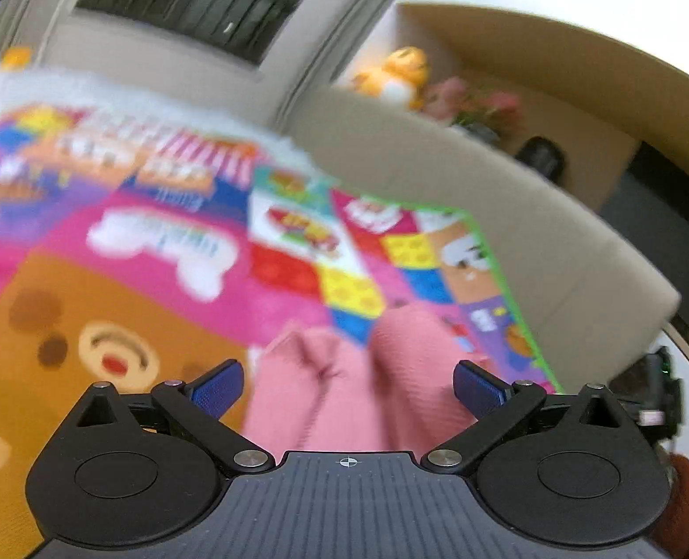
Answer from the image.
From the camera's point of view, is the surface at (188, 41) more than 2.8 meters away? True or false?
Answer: False
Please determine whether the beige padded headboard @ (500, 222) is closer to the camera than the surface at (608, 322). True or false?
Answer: False
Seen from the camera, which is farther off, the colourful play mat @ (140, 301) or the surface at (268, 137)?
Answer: The surface at (268, 137)
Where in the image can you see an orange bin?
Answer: Not in the image
